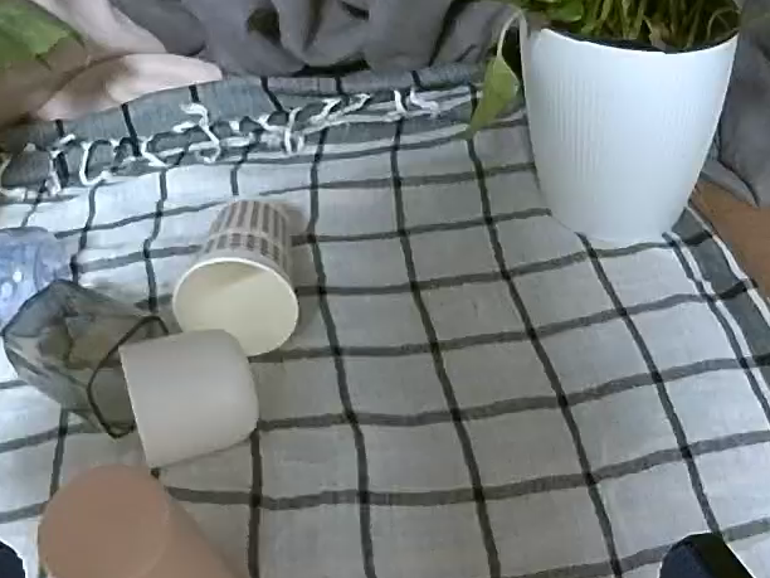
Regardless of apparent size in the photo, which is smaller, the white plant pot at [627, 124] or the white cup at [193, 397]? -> white cup
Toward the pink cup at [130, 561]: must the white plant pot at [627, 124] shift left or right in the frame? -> left
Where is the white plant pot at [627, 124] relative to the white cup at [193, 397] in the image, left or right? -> right
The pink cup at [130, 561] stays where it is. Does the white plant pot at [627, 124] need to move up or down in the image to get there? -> down
